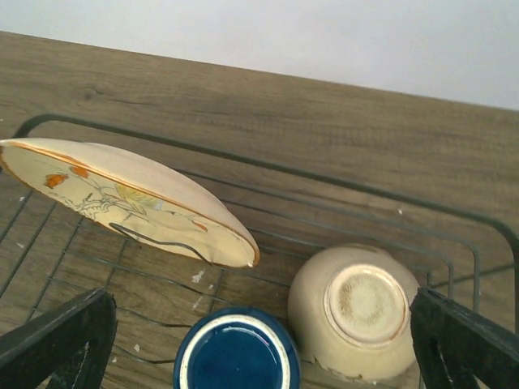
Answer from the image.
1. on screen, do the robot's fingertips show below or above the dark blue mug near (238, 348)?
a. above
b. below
a
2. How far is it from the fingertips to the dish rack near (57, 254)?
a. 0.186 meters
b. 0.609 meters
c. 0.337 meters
c
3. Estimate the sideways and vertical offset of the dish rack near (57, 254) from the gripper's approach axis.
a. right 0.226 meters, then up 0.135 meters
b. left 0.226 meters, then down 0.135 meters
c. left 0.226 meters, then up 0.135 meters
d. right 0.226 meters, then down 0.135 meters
b
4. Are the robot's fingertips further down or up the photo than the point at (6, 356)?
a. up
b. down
a
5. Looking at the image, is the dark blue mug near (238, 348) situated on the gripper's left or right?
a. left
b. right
a
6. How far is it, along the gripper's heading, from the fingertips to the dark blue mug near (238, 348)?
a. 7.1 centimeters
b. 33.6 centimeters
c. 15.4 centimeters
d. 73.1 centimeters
a
